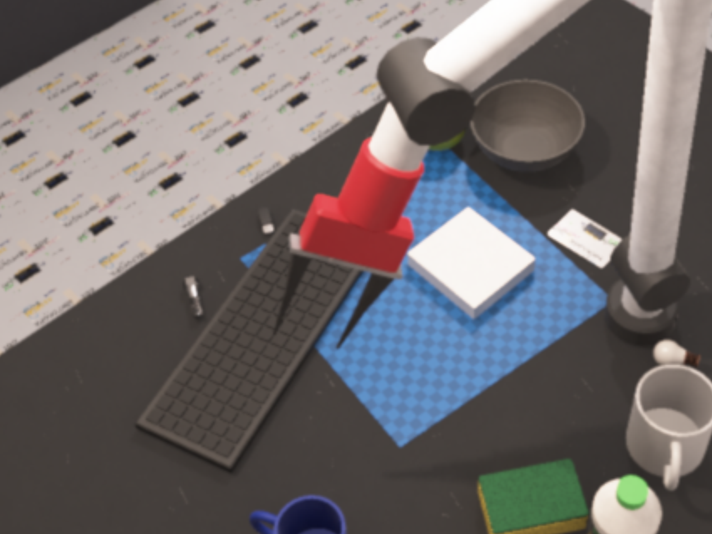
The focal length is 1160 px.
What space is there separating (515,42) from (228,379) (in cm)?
59.3

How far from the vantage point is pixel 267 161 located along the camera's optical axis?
2565 millimetres

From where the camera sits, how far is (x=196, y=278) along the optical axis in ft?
4.815

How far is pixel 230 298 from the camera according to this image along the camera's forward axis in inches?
56.84

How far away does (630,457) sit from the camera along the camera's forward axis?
1292 mm

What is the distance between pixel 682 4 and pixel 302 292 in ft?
2.083

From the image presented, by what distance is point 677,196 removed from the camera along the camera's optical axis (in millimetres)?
1186

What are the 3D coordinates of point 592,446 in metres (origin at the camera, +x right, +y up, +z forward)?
(0.266, -0.202, 1.304)

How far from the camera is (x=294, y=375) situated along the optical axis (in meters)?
1.379

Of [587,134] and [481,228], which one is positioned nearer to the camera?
[481,228]

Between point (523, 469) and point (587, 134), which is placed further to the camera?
point (587, 134)

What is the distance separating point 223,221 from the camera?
60.62 inches

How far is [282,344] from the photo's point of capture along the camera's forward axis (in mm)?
1394

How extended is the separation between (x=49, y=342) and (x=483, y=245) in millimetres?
549

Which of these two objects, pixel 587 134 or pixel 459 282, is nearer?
pixel 459 282

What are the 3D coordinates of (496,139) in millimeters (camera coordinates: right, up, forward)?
(194, 176, 1590)

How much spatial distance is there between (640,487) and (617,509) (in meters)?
0.032
